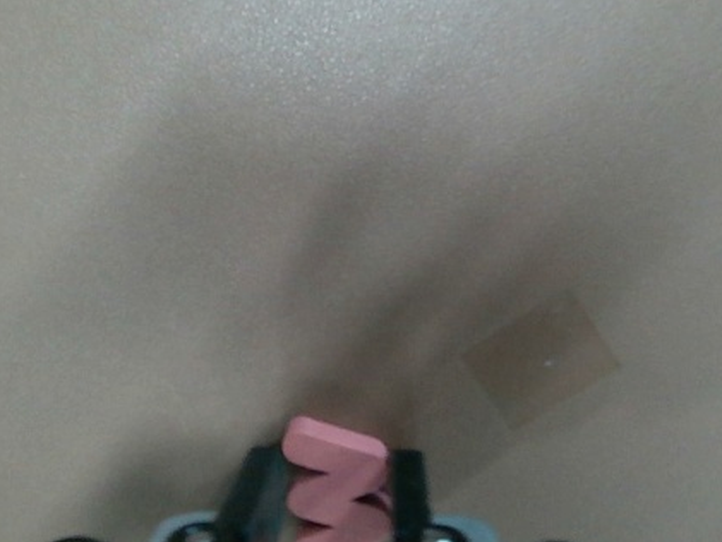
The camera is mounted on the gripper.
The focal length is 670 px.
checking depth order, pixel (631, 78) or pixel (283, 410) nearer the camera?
Should be pixel (631, 78).
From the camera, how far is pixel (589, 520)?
165 mm from the camera.
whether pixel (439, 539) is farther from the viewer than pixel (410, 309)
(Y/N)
N.
